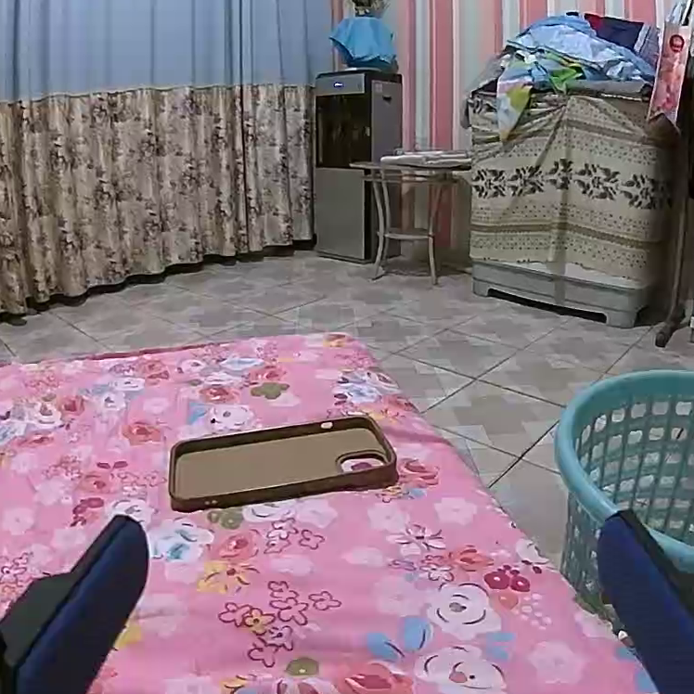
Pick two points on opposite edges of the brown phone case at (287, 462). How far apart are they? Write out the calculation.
True size: about 15.4 cm
Edge pixels: (168, 478), (393, 448)
Size in pixels = sqrt((393 - 168)^2 + (478 - 448)^2) = 227 px
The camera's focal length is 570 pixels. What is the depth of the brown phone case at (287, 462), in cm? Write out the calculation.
Distance = focal length * true size / size in pixels = 570 * 15.4 / 227 = 38.7 cm
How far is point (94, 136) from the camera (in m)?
2.256
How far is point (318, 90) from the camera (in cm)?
286.3
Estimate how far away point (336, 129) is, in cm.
288.9
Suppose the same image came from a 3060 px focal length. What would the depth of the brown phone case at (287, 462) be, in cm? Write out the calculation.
Distance = focal length * true size / size in pixels = 3060 * 15.4 / 227 = 207.6 cm
